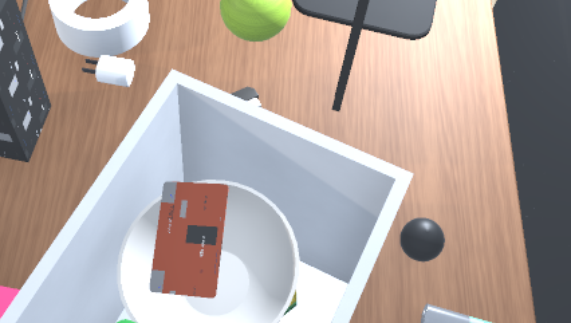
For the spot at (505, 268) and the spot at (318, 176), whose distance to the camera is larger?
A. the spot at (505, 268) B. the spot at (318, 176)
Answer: A
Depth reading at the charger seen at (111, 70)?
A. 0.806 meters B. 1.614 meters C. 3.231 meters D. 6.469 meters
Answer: A
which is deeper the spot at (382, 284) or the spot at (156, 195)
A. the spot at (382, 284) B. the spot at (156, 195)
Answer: A
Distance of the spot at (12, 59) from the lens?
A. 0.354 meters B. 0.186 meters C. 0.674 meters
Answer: C
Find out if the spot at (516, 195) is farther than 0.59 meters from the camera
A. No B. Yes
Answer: B
